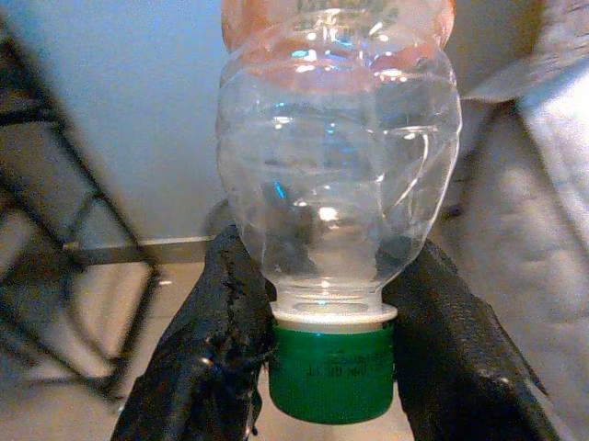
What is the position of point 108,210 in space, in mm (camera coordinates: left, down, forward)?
(422, -19, 847)

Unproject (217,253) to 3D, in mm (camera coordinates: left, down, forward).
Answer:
(16, 7, 78)

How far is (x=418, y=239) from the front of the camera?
0.244 feet

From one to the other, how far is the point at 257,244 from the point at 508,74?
1.371ft

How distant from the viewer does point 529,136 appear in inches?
15.90

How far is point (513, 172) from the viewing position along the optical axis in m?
0.429

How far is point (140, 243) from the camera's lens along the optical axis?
940mm

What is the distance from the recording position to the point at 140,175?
0.857 metres

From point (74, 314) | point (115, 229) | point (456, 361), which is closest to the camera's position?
point (456, 361)

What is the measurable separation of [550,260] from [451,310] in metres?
0.377

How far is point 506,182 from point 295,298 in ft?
1.482

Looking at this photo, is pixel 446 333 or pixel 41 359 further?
pixel 41 359

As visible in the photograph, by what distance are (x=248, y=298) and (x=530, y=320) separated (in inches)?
17.08

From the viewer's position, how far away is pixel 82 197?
880 millimetres

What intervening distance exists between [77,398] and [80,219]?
1.368ft

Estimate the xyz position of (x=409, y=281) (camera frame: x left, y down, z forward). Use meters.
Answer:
(-0.022, 0.012, 0.073)

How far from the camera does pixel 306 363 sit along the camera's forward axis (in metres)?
0.067

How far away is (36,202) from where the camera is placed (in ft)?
2.933

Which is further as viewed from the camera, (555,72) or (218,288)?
(555,72)

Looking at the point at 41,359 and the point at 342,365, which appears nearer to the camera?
the point at 342,365

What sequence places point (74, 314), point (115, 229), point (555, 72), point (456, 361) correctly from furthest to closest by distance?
point (115, 229)
point (74, 314)
point (555, 72)
point (456, 361)

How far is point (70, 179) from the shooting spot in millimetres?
845

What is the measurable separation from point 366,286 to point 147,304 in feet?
3.257
